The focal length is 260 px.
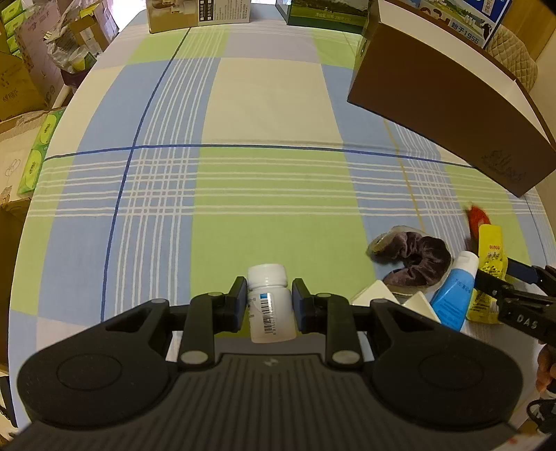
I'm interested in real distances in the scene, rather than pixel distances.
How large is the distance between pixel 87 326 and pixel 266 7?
24.88 inches

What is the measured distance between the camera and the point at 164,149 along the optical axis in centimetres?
23.3

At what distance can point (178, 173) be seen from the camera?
0.224m

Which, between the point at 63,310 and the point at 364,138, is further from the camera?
the point at 364,138

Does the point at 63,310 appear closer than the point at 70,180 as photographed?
Yes

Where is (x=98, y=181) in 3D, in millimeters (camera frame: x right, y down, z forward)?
(-169, -40, 210)

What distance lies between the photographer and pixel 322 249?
0.210 metres

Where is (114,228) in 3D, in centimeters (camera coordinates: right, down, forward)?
(-13.5, 0.5, 19.4)

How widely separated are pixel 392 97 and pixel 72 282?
0.385m

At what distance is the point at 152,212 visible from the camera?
205mm

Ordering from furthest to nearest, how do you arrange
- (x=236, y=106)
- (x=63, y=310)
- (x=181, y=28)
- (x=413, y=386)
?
(x=181, y=28) → (x=236, y=106) → (x=63, y=310) → (x=413, y=386)

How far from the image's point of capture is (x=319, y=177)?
0.788 ft

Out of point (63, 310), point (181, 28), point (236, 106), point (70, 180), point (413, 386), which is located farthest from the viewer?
point (181, 28)

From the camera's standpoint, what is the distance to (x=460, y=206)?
0.828 ft

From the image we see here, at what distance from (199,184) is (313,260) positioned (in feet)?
0.386

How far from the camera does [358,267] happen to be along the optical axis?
20.6cm

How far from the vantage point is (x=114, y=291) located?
0.566ft

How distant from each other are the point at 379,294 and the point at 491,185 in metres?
0.296

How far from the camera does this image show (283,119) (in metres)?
0.268

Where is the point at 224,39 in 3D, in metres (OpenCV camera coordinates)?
(-0.076, -0.294, 0.336)

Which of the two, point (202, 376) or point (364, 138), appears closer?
point (202, 376)

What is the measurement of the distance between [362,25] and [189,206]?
49.9cm

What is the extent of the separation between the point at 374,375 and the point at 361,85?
0.305m
